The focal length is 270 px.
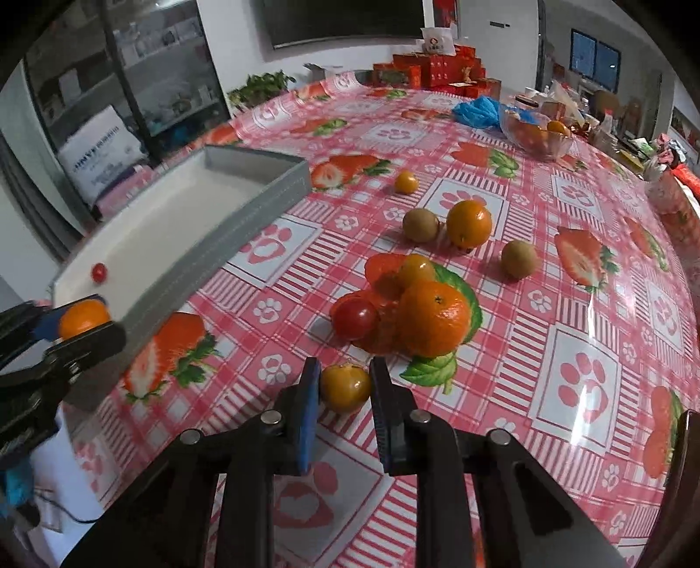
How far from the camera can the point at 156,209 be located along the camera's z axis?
28.0 cm

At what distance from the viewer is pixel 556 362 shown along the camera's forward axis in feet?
0.40

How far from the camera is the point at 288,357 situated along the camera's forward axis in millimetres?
150

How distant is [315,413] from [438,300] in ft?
0.24

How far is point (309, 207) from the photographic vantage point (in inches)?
9.04

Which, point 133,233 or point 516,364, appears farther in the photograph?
point 133,233

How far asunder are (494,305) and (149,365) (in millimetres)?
241

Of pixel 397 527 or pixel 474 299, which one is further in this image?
pixel 474 299

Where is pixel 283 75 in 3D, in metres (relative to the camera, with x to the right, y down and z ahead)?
(-0.395, -1.470, 1.287)

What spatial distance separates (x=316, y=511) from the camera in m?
0.10

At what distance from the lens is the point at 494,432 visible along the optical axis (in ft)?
0.23

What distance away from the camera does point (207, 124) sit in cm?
112.2

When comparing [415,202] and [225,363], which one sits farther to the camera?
[415,202]

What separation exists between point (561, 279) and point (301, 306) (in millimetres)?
191

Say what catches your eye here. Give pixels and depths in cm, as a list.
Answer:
- small yellow fruit [344,387]: 10.8 cm

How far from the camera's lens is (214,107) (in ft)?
3.50

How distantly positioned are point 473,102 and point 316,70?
5.634 ft

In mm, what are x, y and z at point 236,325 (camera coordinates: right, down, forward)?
(-70, 18, 166)
